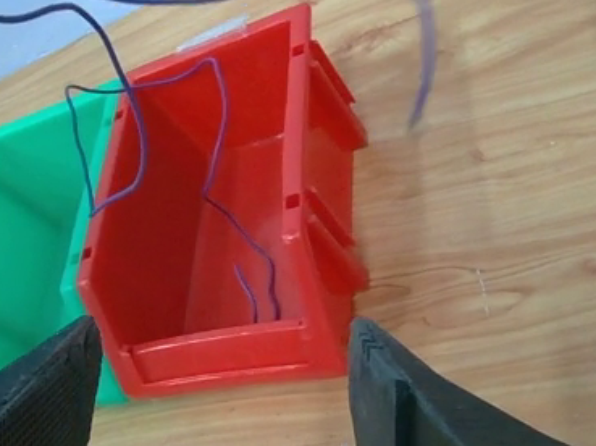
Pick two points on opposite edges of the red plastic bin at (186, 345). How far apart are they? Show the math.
Real size ≈ 13.2 cm
Opposite edges: (94, 216), (351, 186)
Apparent size = √((351 − 94)² + (216 − 186)²) = 259 px
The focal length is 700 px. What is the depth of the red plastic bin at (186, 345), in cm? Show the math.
Depth = focal length × real size / apparent size = 700 × 13.2 / 259 = 35.7 cm
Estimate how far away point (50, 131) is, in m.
0.44
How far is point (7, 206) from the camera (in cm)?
45.6
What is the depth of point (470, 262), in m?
0.32
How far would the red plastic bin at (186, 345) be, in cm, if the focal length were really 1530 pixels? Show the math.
Depth = focal length × real size / apparent size = 1530 × 13.2 / 259 = 78.0 cm
